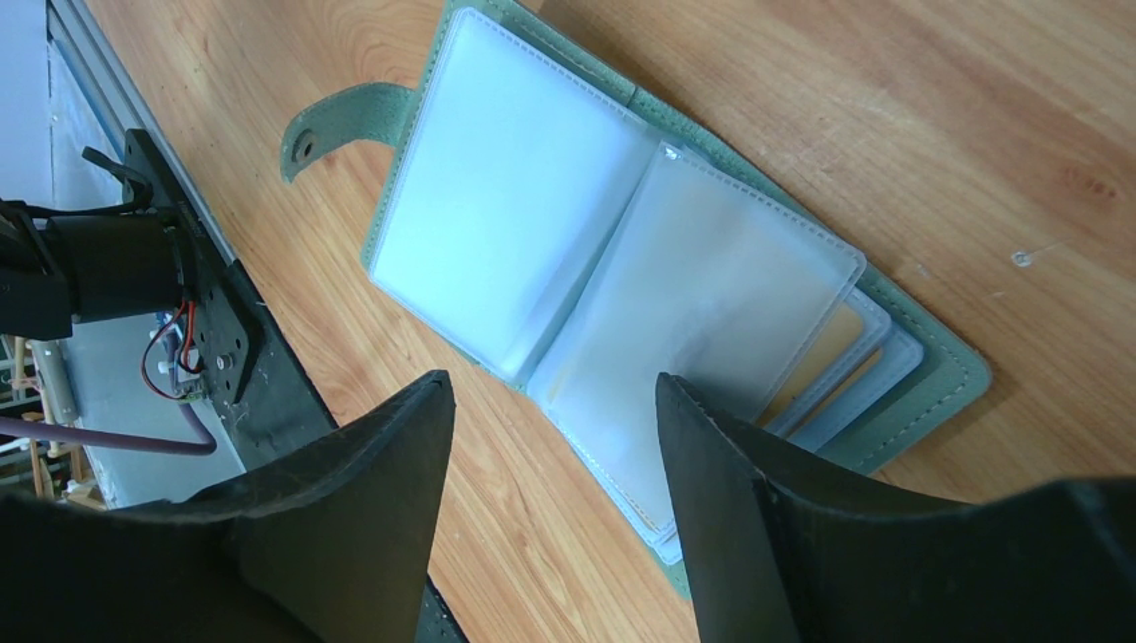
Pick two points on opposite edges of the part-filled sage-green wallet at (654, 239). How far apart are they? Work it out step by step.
True size ~ 9.1 cm
Opposite edges: (508, 383), (739, 156)
Size in pixels = sqrt((739 - 508)**2 + (383 - 156)**2) = 324 px
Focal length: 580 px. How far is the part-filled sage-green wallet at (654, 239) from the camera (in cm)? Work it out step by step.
Depth = focal length * true size / size in pixels = 580 * 9.1 / 324 = 16.3 cm
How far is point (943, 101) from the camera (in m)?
0.112
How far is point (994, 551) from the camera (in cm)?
4.0
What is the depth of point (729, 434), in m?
0.099
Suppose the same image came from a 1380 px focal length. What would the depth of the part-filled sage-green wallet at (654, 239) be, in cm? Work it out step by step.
Depth = focal length * true size / size in pixels = 1380 * 9.1 / 324 = 38.8 cm
